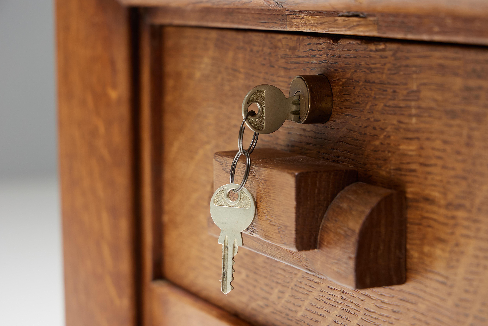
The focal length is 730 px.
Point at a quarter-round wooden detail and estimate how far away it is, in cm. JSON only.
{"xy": [362, 238], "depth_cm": 30.4}
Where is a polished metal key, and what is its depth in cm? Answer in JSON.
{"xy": [231, 225], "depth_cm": 34.3}
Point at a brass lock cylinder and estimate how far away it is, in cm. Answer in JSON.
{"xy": [313, 97], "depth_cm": 34.0}
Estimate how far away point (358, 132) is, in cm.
33.7
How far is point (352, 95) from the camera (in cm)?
33.7
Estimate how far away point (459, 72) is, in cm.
29.5
